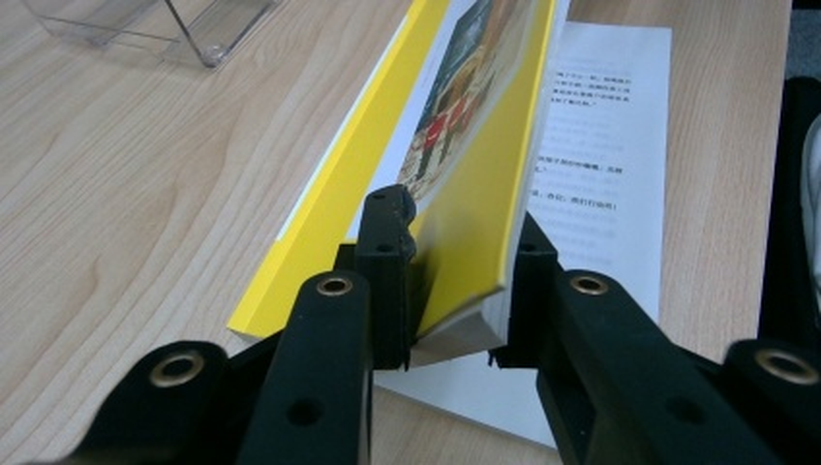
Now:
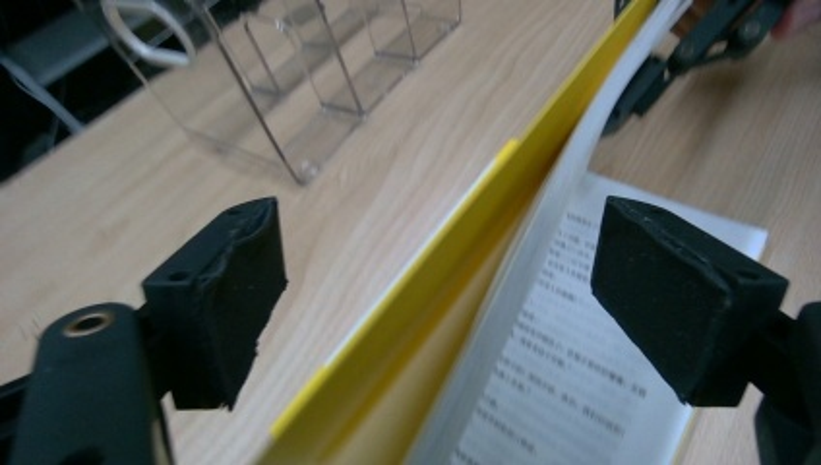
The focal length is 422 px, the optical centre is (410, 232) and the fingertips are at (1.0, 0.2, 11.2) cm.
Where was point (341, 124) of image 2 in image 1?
[250, 7]
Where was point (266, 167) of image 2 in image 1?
[159, 58]
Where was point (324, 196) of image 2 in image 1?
[238, 79]
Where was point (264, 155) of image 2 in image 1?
[165, 38]
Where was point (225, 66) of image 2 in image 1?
out of view
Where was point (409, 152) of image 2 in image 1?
[334, 28]
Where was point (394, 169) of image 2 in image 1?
[318, 46]
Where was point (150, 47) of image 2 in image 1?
out of view
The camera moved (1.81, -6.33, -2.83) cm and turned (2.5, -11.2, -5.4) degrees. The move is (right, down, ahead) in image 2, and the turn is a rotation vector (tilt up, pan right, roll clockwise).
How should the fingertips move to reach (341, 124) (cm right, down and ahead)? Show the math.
Same point in image 1: (250, 7)
Lens distortion: small
Without the rotation = (250, 7) rotated by (-2.5, 11.2, 5.4) degrees = (360, 31)
Parallax in y = 31 - 124 = -93 px
Pixels from centre = 31 - 232 = -201 px
Depth = (focal length · move down - pixels from centre · move ahead) / parallax = (422 · (-6.33) - (-201) · (-2.83)) / (-93) = (-2671.26 - 568.83) / (-93) = -3240.09 / (-93) = 34.8 cm
Right of the camera = (x - centre x) · depth / focal length = (341 - 410) · 34.8 / 422 = -5.7 cm
Down from the camera = (y - centre y) · depth / focal length = (124 - 232) · 34.8 / 422 = -8.9 cm
From the fingertips = (right, down, depth) - fingertips = (-5.7, -8.9, 34.8) - (1.0, 0.2, 11.2) = (-6.7, -9.1, 23.6) cm
Would closing now pinch that exact spot? no
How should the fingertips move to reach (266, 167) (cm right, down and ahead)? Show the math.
Same point in image 1: (159, 58)
Lens distortion: small
Without the rotation = (159, 58) rotated by (-2.5, 11.2, 5.4) degrees = (278, 76)
Parallax in y = 76 - 167 = -91 px
Pixels from centre = 76 - 232 = -156 px
Depth = (focal length · move down - pixels from centre · move ahead) / parallax = (422 · (-6.33) - (-156) · (-2.83)) / (-91) = (-2671.26 - 441.48) / (-91) = -3112.74 / (-91) = 34.2 cm
Right of the camera = (x - centre x) · depth / focal length = (266 - 410) · 34.2 / 422 = -11.7 cm
Down from the camera = (y - centre y) · depth / focal length = (167 - 232) · 34.2 / 422 = -5.3 cm
From the fingertips = (right, down, depth) - fingertips = (-11.7, -5.3, 34.2) - (1.0, 0.2, 11.2) = (-12.7, -5.5, 23.0) cm
Would closing now pinch that exact spot? no
